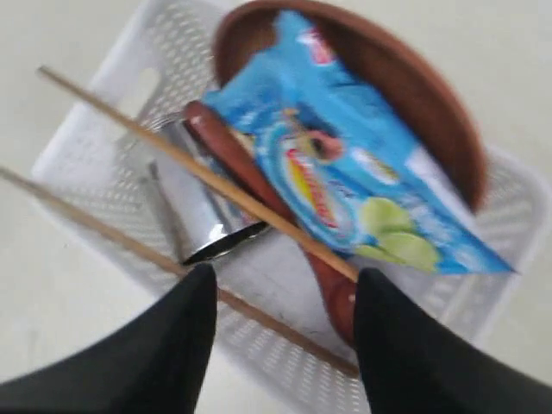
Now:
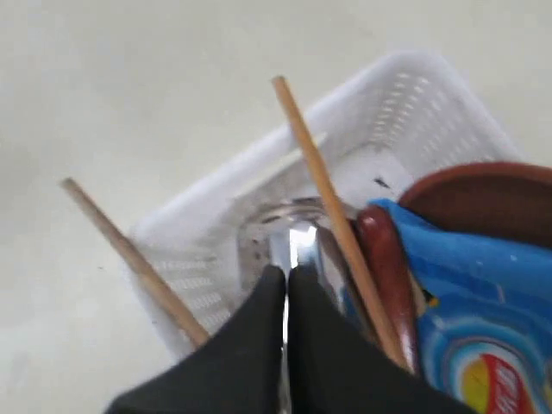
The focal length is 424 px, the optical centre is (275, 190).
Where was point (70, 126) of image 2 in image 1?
[13, 150]
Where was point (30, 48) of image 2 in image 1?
out of view
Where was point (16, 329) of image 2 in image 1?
[27, 311]
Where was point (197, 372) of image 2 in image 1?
on the gripper
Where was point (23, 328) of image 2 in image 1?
[32, 308]
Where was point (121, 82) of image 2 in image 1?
[38, 103]
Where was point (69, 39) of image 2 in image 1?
out of view
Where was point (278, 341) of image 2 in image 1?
on the gripper
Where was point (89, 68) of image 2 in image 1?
[12, 103]
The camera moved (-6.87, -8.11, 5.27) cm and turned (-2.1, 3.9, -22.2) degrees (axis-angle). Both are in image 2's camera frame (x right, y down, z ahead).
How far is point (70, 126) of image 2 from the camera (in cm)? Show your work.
In image 1: (13, 150)
Lens distortion: small
Without the rotation = (13, 150) rotated by (2.1, -3.9, 22.2) degrees = (10, 25)
Disparity in y = 25 - 126 = -101 px
Pixels from centre = 25 - 190 = -165 px
Depth = (focal length * move down - pixels from centre * move ahead) / disparity = (424 * (-8.11) - (-165) * 5.27) / (-101) = (-3438.64 - (-869.55)) / (-101) = -2569.09 / (-101) = 25.4 cm
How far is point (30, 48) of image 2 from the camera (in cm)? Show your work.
In image 1: out of view, so can't triangulate
Depth ~ 27.0 cm
